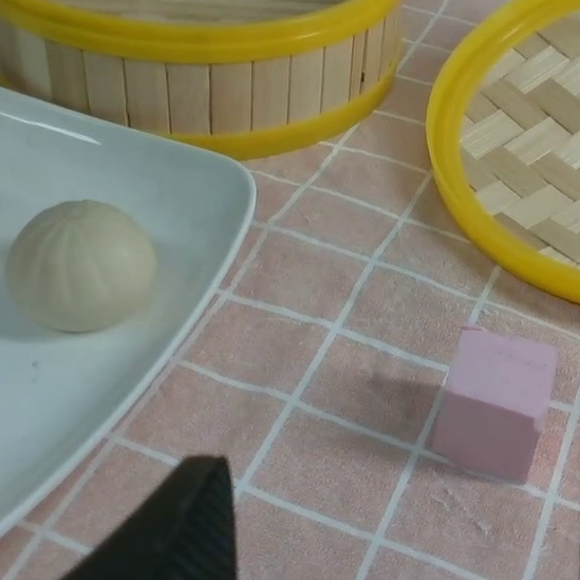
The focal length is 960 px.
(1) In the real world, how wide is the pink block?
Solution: 3.3cm
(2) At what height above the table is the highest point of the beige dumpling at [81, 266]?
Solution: 4.6cm
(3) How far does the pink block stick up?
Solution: 3.6cm
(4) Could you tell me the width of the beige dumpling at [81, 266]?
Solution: 5.2cm
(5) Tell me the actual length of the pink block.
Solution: 4.7cm
